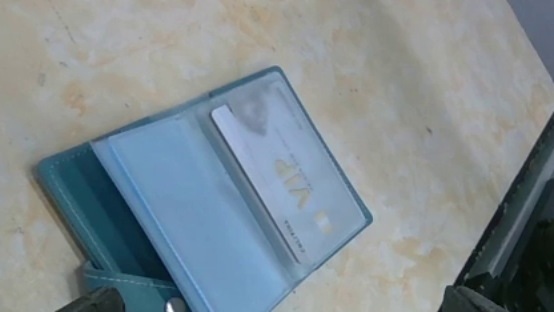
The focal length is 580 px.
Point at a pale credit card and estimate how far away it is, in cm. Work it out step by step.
Pixel: (280, 152)
Opposite edges: (247, 97), (336, 248)
Size in the image = √((336 - 247)² + (248 - 97)²) = 175 px
Real size ≈ 8.9 cm
Distance = focal length · real size / size in the image = 580 · 8.9 / 175 = 29.5 cm
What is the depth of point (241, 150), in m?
0.275
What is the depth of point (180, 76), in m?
0.282
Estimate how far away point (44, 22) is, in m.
0.242
